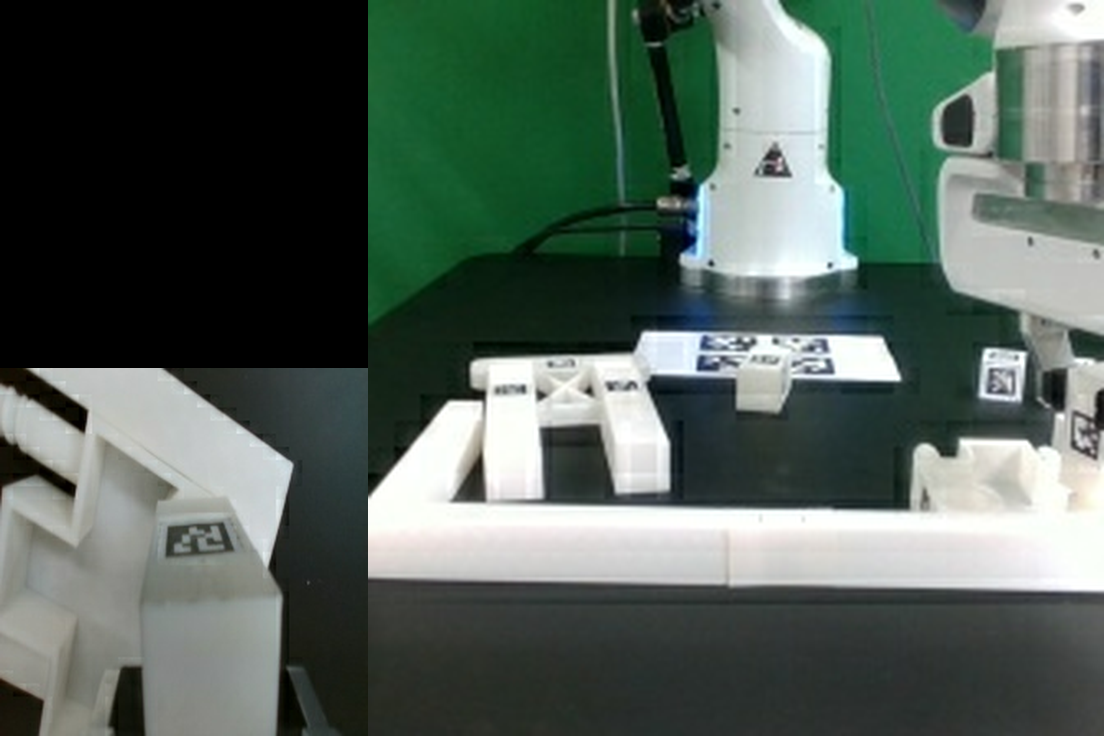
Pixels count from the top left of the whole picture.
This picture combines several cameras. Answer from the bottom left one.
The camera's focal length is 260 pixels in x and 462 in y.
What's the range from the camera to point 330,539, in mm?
154

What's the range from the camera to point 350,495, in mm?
151

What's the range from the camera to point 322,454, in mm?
147

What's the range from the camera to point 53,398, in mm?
136

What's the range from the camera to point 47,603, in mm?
148

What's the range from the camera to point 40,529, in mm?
145

